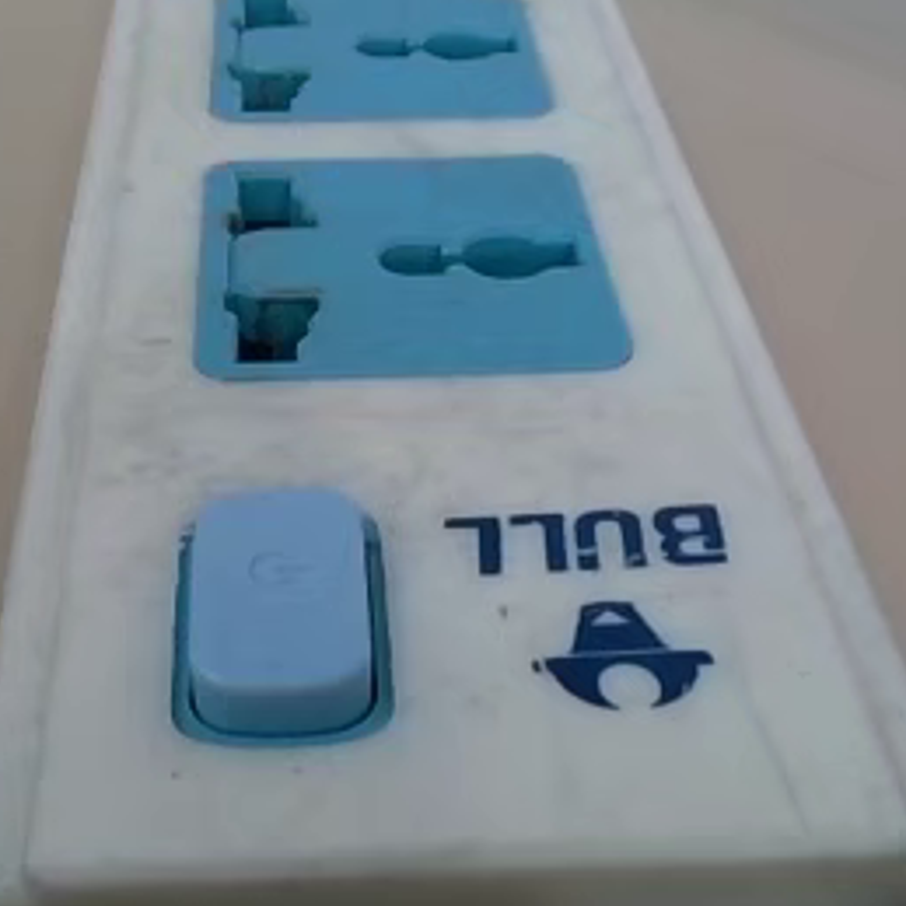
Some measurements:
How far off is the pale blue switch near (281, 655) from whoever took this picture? 3.0 inches.
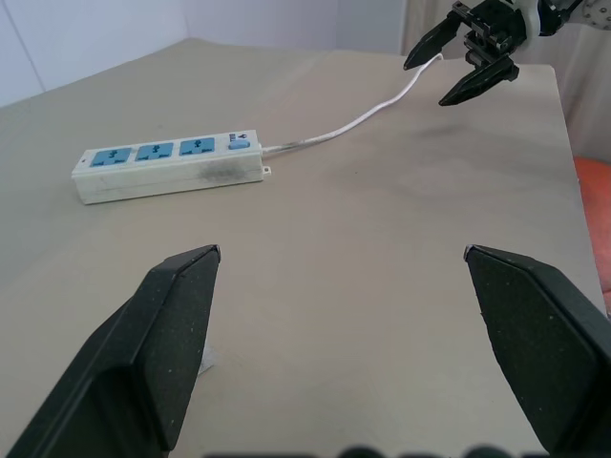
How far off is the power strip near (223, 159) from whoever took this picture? 13.8 inches.
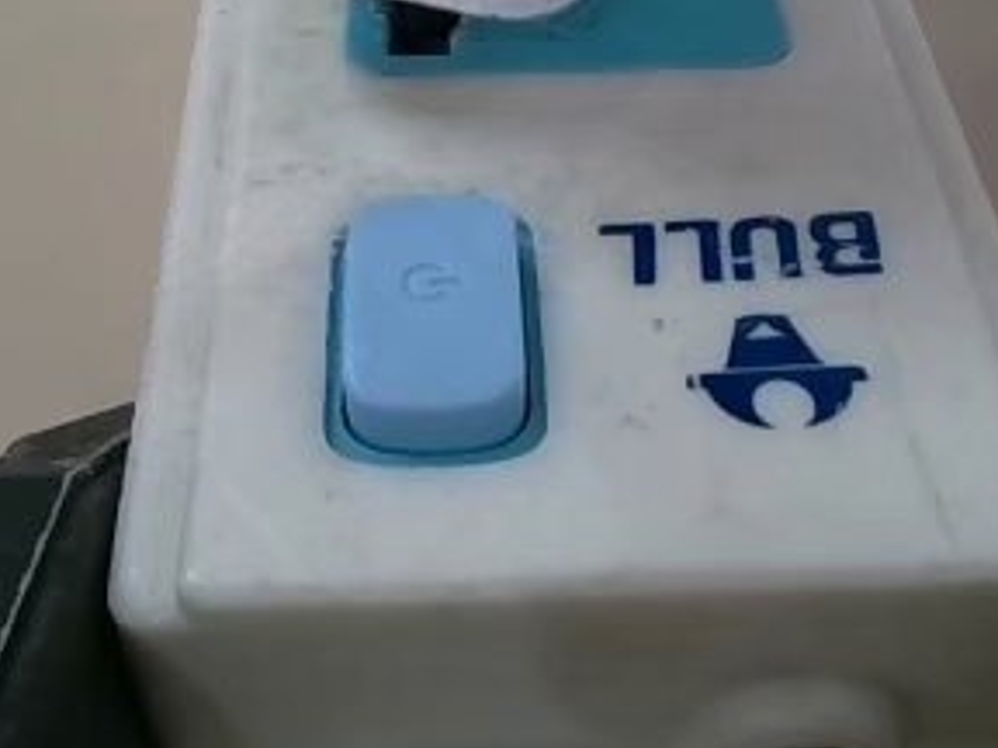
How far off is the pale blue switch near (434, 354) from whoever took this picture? 3.0 inches.
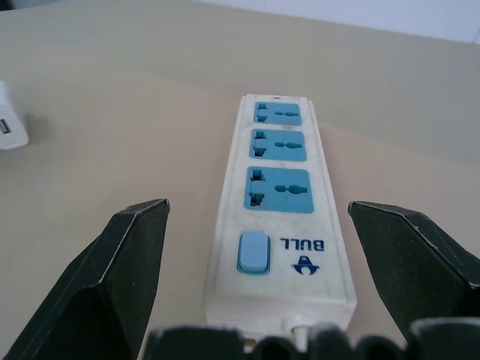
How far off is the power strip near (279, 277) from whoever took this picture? 4.4 inches.
